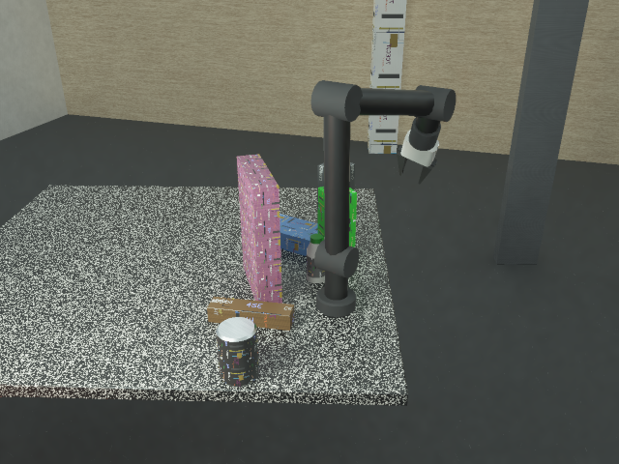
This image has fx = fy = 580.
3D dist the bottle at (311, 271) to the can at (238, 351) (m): 0.40
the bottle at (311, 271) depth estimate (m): 1.39
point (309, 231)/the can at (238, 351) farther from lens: point (309, 231)
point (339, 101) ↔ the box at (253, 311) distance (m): 0.47
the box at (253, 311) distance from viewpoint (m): 1.23
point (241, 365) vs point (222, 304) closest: point (241, 365)
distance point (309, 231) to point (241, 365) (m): 0.56
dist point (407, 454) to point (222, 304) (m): 0.92
